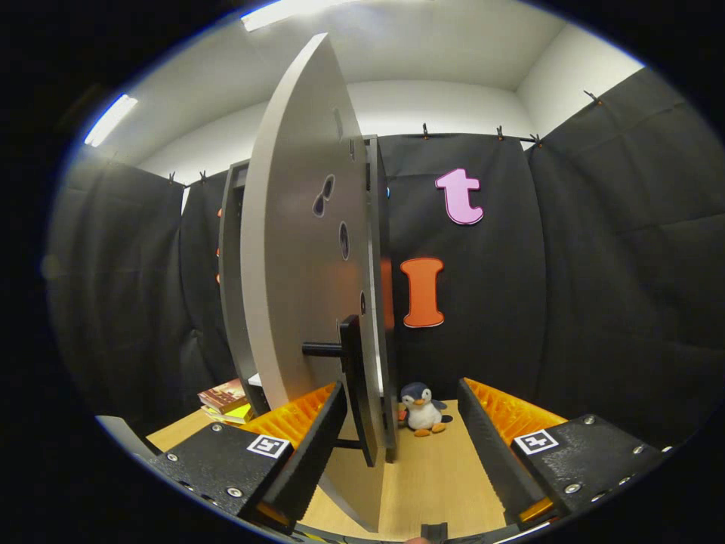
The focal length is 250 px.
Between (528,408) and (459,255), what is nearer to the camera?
(528,408)

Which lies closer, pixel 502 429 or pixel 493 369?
pixel 502 429

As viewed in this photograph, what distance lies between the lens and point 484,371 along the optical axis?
0.847m

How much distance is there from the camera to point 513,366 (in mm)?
813

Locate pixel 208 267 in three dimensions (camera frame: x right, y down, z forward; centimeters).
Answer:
(-82.0, -3.4, 113.1)

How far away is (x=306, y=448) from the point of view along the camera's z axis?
7.6cm

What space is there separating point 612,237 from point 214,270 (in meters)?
1.700

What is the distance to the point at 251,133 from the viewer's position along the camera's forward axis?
4.010 feet

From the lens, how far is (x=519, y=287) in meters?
0.825

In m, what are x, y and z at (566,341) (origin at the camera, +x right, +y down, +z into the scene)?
(0.783, 0.312, 0.685)

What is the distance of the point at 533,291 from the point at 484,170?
61.8 centimetres

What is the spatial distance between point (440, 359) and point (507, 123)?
1537 millimetres

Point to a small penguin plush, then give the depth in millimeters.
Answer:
(423, 409), 656 millimeters

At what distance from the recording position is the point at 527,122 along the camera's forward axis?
1.002 m

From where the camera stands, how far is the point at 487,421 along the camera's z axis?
0.084m

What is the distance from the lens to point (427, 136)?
0.930m

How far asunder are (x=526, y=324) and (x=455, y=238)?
498mm

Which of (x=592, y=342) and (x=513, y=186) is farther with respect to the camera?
(x=513, y=186)
